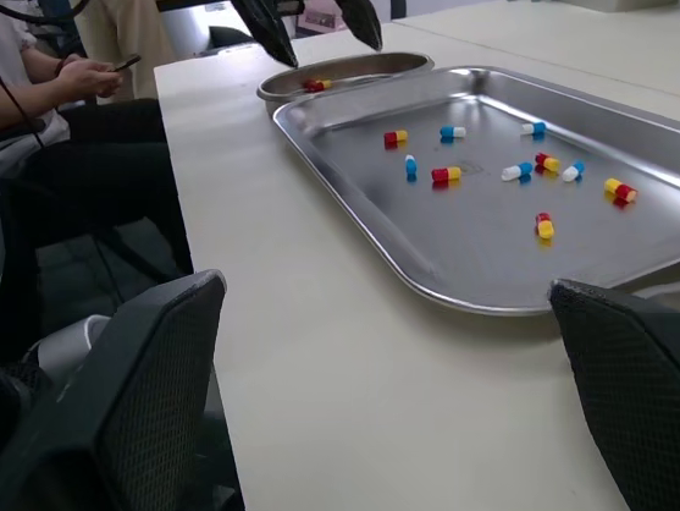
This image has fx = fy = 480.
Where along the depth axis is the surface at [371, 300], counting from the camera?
21.6cm
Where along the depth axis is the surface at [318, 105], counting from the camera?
40.3cm
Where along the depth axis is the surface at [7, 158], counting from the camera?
100.5cm
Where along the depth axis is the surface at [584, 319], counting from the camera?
9.0cm
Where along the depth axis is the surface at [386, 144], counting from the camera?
36.4cm
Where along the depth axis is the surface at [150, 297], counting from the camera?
8.0cm
